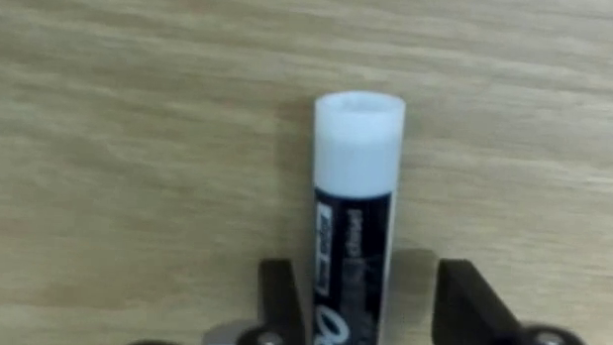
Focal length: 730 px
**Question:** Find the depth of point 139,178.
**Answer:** The distance between the lens and point 139,178 is 15.9cm.

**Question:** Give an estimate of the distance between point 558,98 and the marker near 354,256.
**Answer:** The actual distance between point 558,98 and the marker near 354,256 is close to 5.7cm.

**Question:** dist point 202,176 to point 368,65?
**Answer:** Measured point to point, point 202,176 and point 368,65 are 4.3cm apart.

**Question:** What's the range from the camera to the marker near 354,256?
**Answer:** In camera coordinates, the marker near 354,256 has a depth of 15.6cm.

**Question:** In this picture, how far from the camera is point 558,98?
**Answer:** In camera coordinates, point 558,98 has a depth of 16.8cm.

